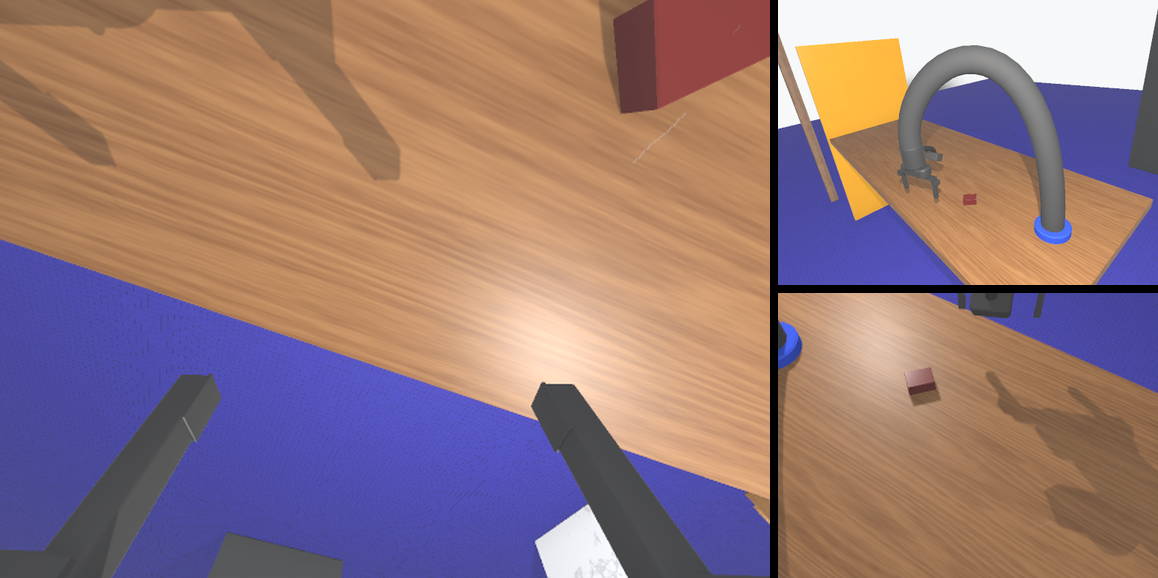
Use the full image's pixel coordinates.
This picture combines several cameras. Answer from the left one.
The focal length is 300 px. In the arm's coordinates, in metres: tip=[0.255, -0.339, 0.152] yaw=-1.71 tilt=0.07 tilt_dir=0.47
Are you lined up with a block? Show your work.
Block: pixel (694, 44)
Spot straight below the gripper: (382, 289)
Offset right in the picture: about 0.092 m
Offset up in the picture: about 0.094 m
Picture right, in the arm's axes = (cos(yaw), sin(yaw)) = (cos(-1.71), sin(-1.71)) = (-0.139, -0.990)
Picture up, in the arm's axes = (-sin(yaw), cos(yaw)) = (0.990, -0.139)
Move = offset right * picture right + offset up * picture up = 0.092 * (-0.139, -0.990) + 0.094 * (0.990, -0.139) = (0.080, -0.104) m
New position = tip + move = (0.255, -0.339) + (0.080, -0.104) = (0.335, -0.443) m
Distance to move = sqrt(0.080^2 + (-0.104)^2) = 0.131 m
Lined up (within 0.02 m)? 0.131 >= 0.02, so no
